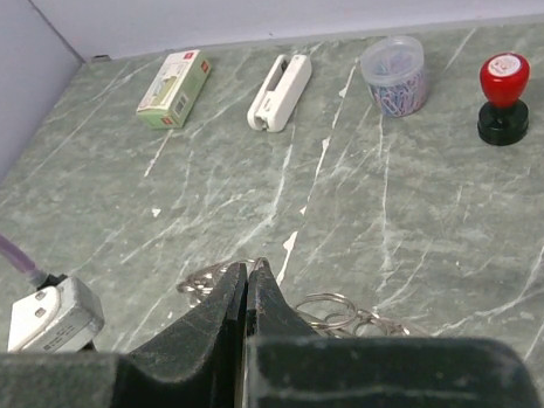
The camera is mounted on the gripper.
| depth of the spot at 34,364 | 0.03 m. |
| depth of the spot at 484,351 | 0.03 m. |
| depth of the spot at 88,318 | 0.26 m. |
